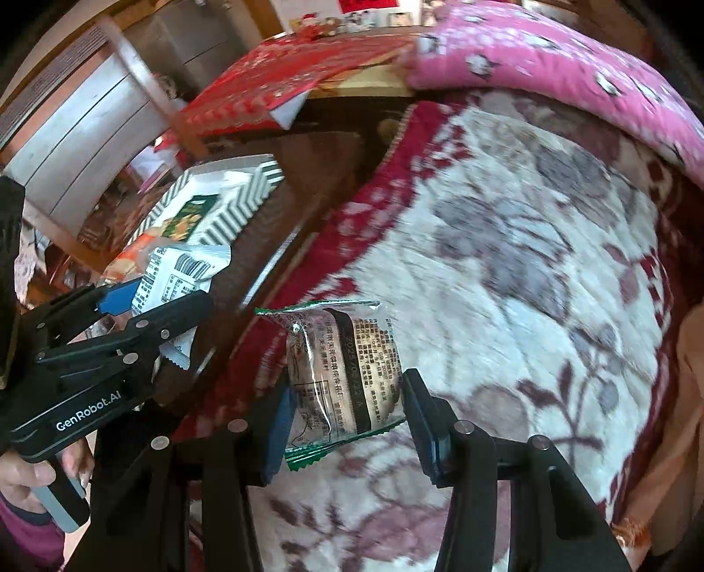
* **nearer the camera, the point at column 526, row 286 or the point at column 554, row 199:** point at column 526, row 286
* **distant one of the point at column 567, row 232, the point at column 121, row 288:** point at column 567, row 232
* **the point at column 200, row 154 minus the point at column 451, row 247 depth (cm):** 24.7
* **spatial distance the point at column 121, row 288 to the point at column 418, row 290 (cm):** 21.3
* **3D dist the point at column 554, row 199 to the point at column 200, row 154 (cm):** 61.5
* **camera range to the point at column 418, row 290 (cm):** 19.9
